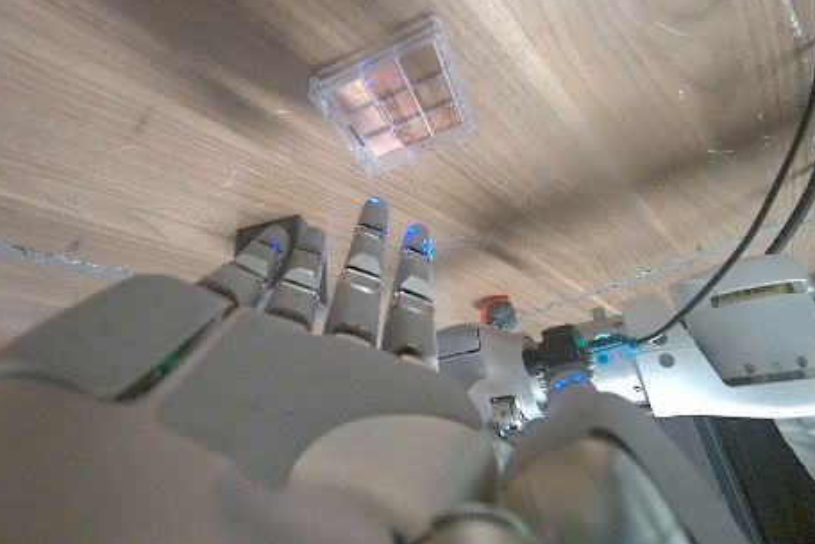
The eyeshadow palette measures 68 millimetres across.
